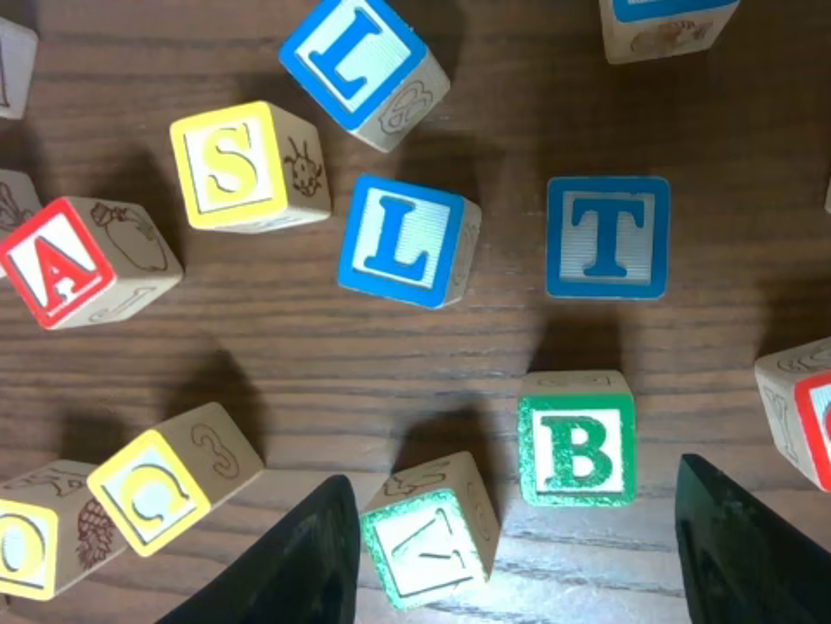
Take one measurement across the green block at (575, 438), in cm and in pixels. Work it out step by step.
Real size ≈ 3.0 cm
Edges: (518, 438), (634, 438)
Size in the image = 634 − 518 = 116 px
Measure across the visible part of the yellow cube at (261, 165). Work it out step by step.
Real size ≈ 4.0 cm
Edges: (180, 182), (321, 154)
Size in the image = √((321 − 180)² + (182 − 154)²) = 144 px
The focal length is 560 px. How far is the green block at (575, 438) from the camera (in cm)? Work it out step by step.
Distance = focal length × real size ÷ size in the image = 560 × 3.0 ÷ 116 = 14.5 cm
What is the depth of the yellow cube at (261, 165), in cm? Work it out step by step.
Distance = focal length × real size ÷ size in the image = 560 × 4.0 ÷ 144 = 15.6 cm
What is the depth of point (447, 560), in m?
0.153
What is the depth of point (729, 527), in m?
0.072
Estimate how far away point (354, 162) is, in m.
0.177
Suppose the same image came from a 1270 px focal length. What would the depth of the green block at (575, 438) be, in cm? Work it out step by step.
Distance = focal length × real size ÷ size in the image = 1270 × 3.0 ÷ 116 = 32.8 cm
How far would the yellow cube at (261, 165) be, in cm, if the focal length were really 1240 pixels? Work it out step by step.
Distance = focal length × real size ÷ size in the image = 1240 × 4.0 ÷ 144 = 34.4 cm
